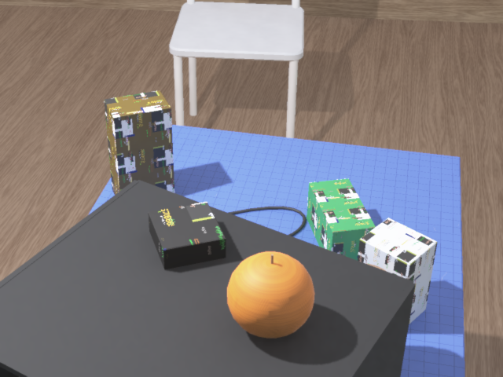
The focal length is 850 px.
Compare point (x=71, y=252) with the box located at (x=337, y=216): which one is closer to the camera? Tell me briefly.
Point (x=71, y=252) is the nearer one.
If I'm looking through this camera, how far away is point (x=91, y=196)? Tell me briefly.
I'd say 283.8 centimeters.
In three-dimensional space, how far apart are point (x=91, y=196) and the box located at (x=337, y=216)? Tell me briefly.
Roughly 172.0 centimeters.
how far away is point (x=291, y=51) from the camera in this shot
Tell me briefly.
273.4 centimeters, roughly.
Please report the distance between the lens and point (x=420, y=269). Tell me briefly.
I'd estimate 111.3 centimeters.
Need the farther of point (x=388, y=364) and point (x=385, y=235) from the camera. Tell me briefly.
Point (x=385, y=235) lies farther out.
